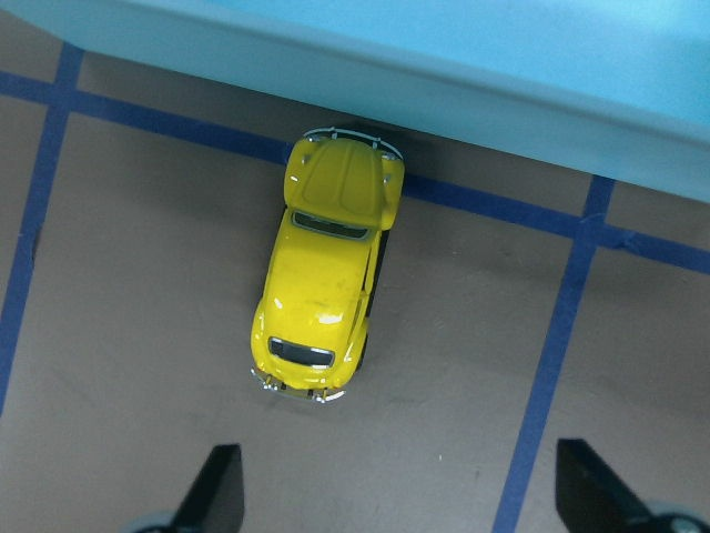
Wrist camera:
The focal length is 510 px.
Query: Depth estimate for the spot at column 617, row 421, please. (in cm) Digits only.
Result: 23
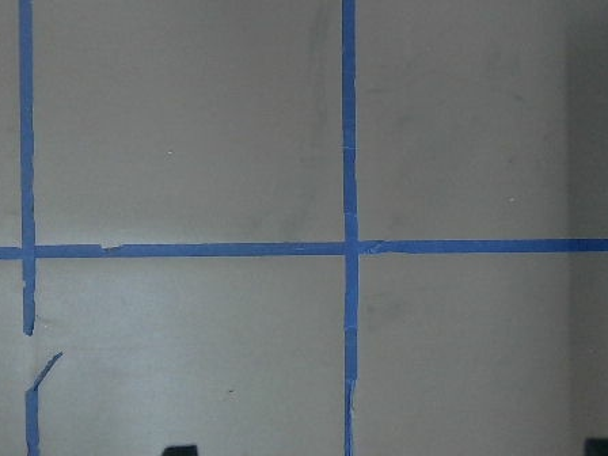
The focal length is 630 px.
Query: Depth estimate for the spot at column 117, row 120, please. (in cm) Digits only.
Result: 49
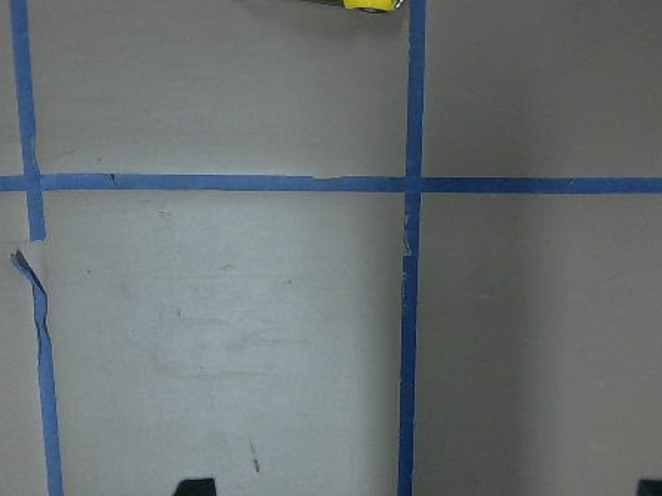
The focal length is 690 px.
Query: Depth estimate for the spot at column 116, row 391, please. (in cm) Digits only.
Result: 47
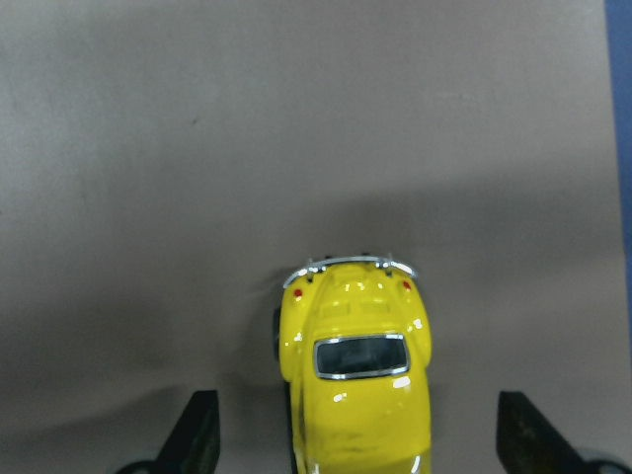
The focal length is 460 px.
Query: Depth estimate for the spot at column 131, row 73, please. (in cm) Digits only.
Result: 14
